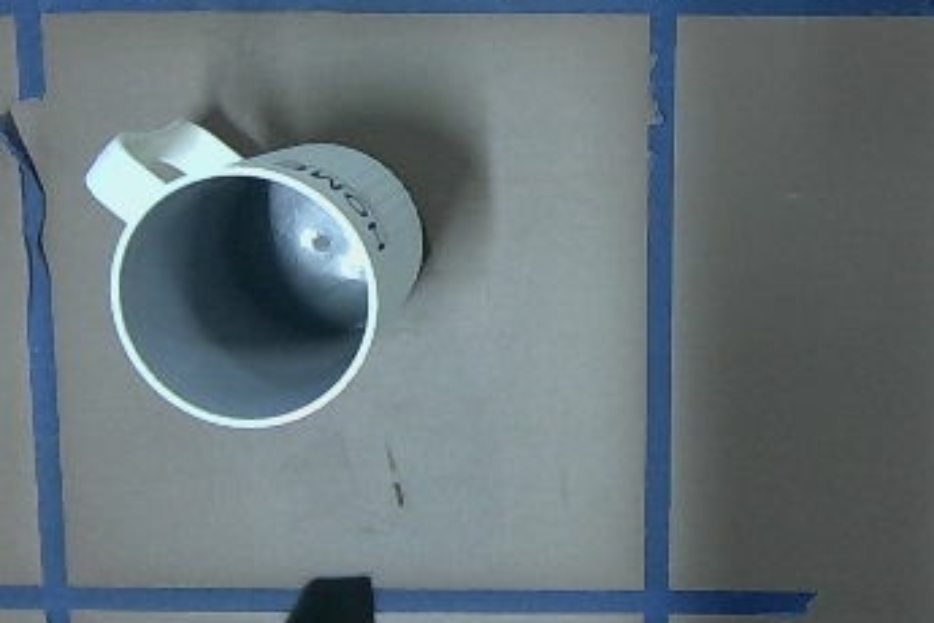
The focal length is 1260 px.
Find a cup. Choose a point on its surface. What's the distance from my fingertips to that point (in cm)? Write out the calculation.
Where the fingertips would meet: pixel (748, 610), depth: about 16.0 cm
Cup: pixel (261, 269), depth: about 48.5 cm
Forward = object depth - fingertip depth = 48.5 - 16.0 = 32.5 cm
Right of the fingertips: about -16.3 cm
Down from the fingertips: about -1.5 cm
Distance = sqrt(forward^2 + right^2 + down^2) = sqrt(32.5^2 + (-16.3)^2 + (-1.5)^2) = 36.4 cm
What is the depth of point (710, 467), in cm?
49.7
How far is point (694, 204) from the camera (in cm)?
48.4
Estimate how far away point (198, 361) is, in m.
0.42
